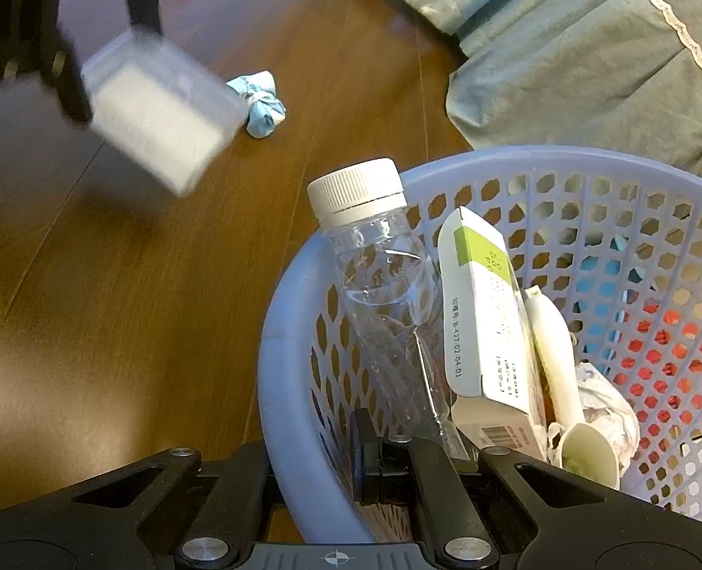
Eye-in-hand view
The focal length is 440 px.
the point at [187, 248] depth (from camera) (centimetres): 23.7
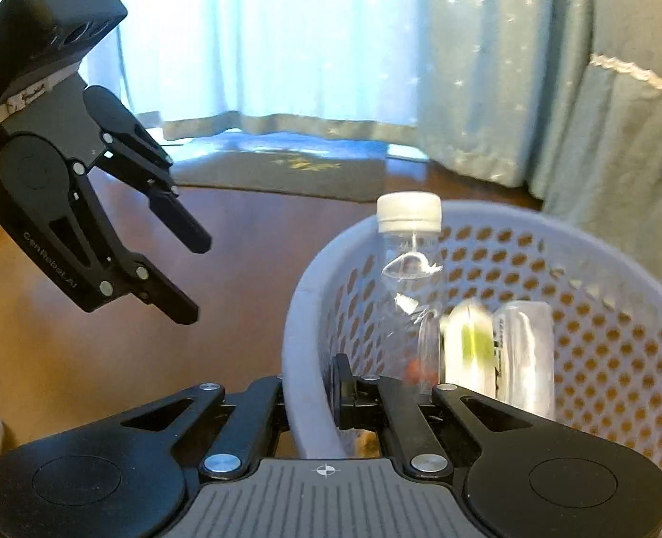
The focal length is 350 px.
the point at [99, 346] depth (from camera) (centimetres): 33.2
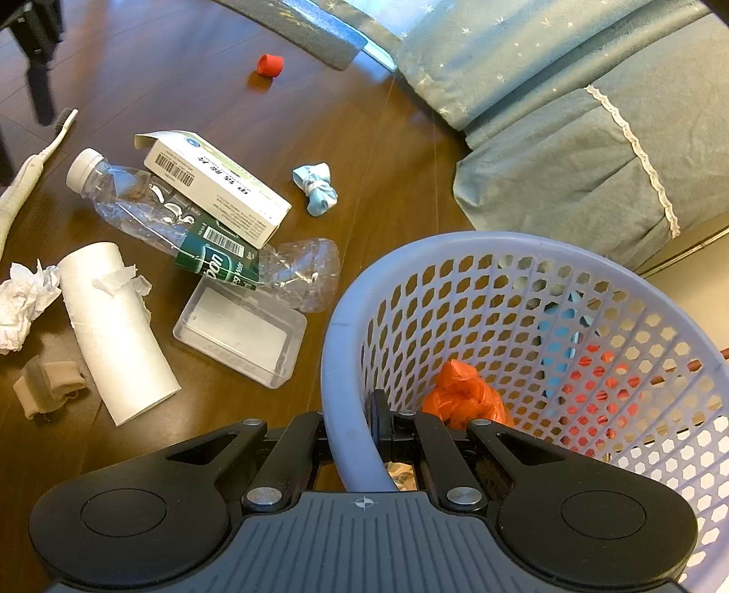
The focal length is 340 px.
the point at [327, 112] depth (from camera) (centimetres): 44.7
